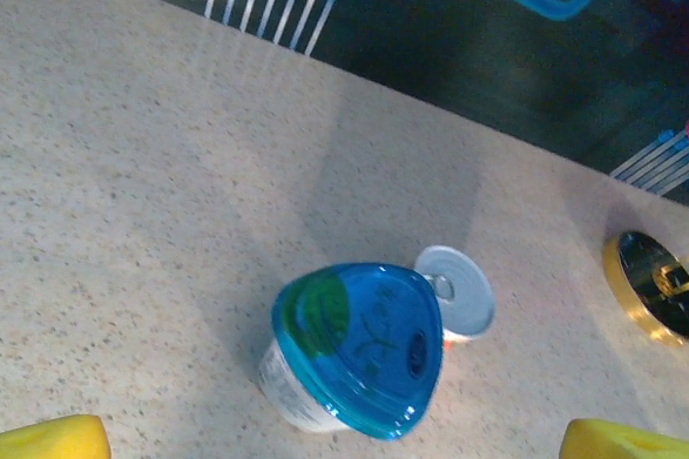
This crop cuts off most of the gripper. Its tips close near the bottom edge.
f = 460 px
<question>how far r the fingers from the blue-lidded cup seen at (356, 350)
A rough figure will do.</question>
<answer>136mm</answer>
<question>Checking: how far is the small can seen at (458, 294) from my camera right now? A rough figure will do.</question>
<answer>344mm</answer>
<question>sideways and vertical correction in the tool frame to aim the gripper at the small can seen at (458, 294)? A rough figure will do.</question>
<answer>Right 94mm; down 97mm</answer>
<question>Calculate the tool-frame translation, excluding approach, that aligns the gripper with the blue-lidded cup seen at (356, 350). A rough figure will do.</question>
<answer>Right 11mm; down 65mm</answer>
